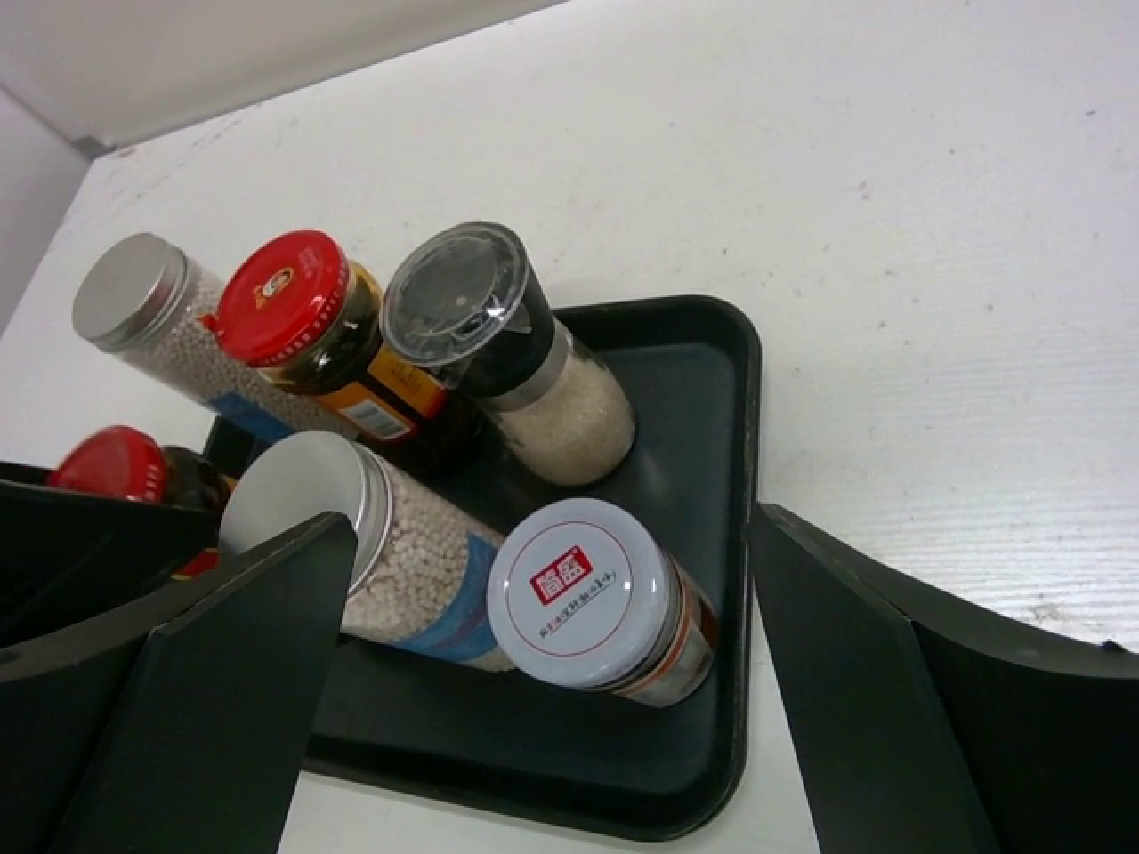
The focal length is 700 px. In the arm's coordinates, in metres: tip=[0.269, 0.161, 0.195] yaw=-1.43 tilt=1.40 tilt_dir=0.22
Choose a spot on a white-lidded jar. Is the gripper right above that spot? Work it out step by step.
White-lidded jar: pixel (591, 605)
Spot straight below the gripper: (670, 623)
Offset right in the image ≈ -0.022 m
Offset up in the image ≈ 0.005 m
Image right, in the arm's axes = (cos(yaw), sin(yaw)) = (cos(-1.43), sin(-1.43)) = (0.140, -0.990)
Image up, in the arm's axes = (-sin(yaw), cos(yaw)) = (0.990, 0.140)
Move = offset right · image right + offset up · image up = -0.022 · (0.140, -0.990) + 0.005 · (0.990, 0.140) = (0.002, 0.022) m
Goal = tip + move = (0.269, 0.161) + (0.002, 0.022) = (0.271, 0.183) m
Distance to move = √(0.002² + 0.022²) = 0.022 m
Lined up (within 0.02 m)? 0.022 ≥ 0.02, so no
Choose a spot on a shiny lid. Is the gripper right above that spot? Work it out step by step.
Shiny lid: pixel (132, 289)
Spot straight below the gripper: (670, 623)
Offset right in the image ≈ -0.214 m
Offset up in the image ≈ 0.152 m
Image right, in the arm's axes = (cos(yaw), sin(yaw)) = (cos(-1.43), sin(-1.43)) = (0.140, -0.990)
Image up, in the arm's axes = (-sin(yaw), cos(yaw)) = (0.990, 0.140)
Move = offset right · image right + offset up · image up = -0.214 · (0.140, -0.990) + 0.152 · (0.990, 0.140) = (0.121, 0.233) m
Goal = tip + move = (0.269, 0.161) + (0.121, 0.233) = (0.390, 0.394) m
Distance to move = √(0.121² + 0.233²) = 0.263 m
Lined up (within 0.02 m)? 0.263 ≥ 0.02, so no
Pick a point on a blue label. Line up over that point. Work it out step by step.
Blue label: pixel (460, 636)
Spot straight below the gripper: (670, 623)
Offset right in the image ≈ -0.085 m
Offset up in the image ≈ 0.007 m
Image right, in the arm's axes = (cos(yaw), sin(yaw)) = (cos(-1.43), sin(-1.43)) = (0.140, -0.990)
Image up, in the arm's axes = (-sin(yaw), cos(yaw)) = (0.990, 0.140)
Move = offset right · image right + offset up · image up = -0.085 · (0.140, -0.990) + 0.007 · (0.990, 0.140) = (-0.005, 0.085) m
Goal = tip + move = (0.269, 0.161) + (-0.005, 0.085) = (0.264, 0.246) m
Distance to move = √((-0.005)² + 0.085²) = 0.085 m
Lined up already (within 0.02 m)? 0.085 ≥ 0.02, so no
